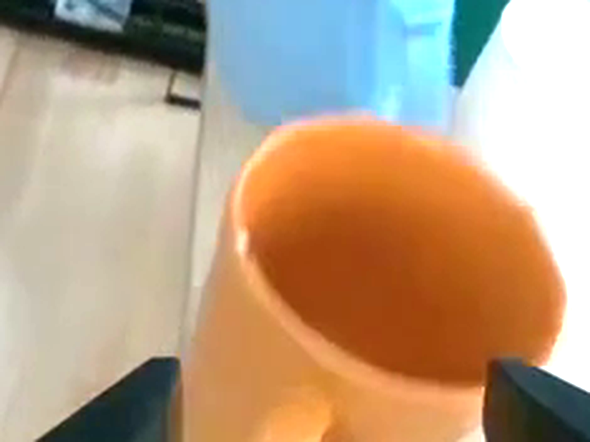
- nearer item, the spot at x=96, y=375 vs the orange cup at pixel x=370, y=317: The orange cup at pixel x=370, y=317
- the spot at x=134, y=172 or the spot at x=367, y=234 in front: The spot at x=367, y=234
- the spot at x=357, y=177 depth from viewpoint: 232 millimetres
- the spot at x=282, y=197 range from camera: 225 millimetres
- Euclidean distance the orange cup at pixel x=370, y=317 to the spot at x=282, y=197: 51 millimetres
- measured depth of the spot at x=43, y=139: 520 millimetres
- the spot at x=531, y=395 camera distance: 95 millimetres
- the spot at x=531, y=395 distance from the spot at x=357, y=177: 141 millimetres
